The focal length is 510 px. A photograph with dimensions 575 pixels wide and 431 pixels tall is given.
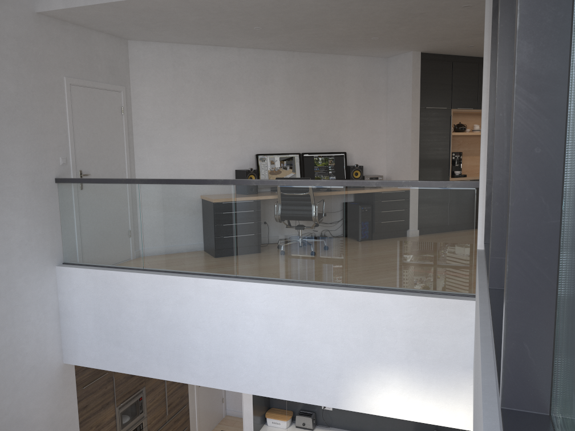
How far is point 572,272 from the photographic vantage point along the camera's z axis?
1138 mm

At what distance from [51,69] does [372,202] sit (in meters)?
3.48

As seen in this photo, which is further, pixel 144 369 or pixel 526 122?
pixel 144 369

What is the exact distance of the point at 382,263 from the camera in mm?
4132

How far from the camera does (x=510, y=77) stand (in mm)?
2383

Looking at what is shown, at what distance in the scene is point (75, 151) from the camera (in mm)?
5411

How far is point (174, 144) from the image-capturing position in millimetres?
6548

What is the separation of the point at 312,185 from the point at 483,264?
4.99 feet

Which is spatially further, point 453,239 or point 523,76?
point 453,239

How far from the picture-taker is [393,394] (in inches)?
163

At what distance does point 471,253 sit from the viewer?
3.88 m

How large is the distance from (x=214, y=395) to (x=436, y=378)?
5.47 metres

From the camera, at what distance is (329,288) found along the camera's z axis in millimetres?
4235

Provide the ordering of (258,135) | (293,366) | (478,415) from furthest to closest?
1. (258,135)
2. (293,366)
3. (478,415)

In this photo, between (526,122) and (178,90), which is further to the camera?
(178,90)

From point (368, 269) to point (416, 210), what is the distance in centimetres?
63

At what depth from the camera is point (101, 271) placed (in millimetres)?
5008

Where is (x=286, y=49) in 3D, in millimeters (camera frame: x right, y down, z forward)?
(-12, -2285, 6971)

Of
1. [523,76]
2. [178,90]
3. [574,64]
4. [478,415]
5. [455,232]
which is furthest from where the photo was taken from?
[178,90]

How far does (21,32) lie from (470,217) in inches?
171

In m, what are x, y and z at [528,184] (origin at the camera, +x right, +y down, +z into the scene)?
(0.62, -0.08, 1.30)

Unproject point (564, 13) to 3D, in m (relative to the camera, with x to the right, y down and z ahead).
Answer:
(0.67, -0.49, 1.22)

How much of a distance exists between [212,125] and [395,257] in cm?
358
